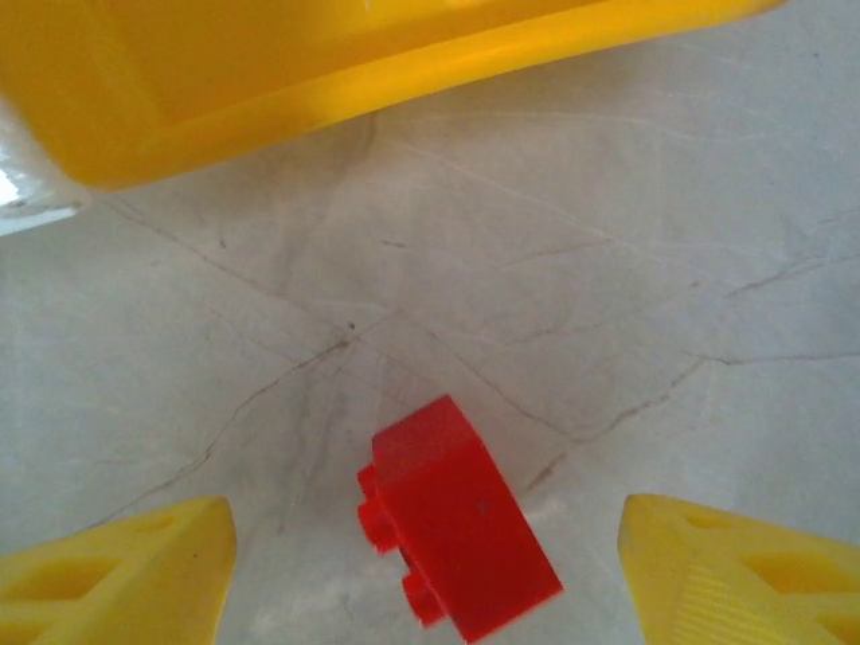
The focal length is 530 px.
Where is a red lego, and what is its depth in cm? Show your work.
Position in the image: (457, 518)
Edge pixels: (401, 551), (510, 490)
Apparent span = sqrt((510 - 401)**2 + (551 - 490)**2) = 125 px
Physical span ~ 2.0 cm
Depth = focal length * physical span / apparent span = 530 * 2.0 / 125 = 8.5 cm
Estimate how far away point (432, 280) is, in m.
0.112
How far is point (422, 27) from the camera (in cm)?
7.2
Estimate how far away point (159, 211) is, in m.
0.104
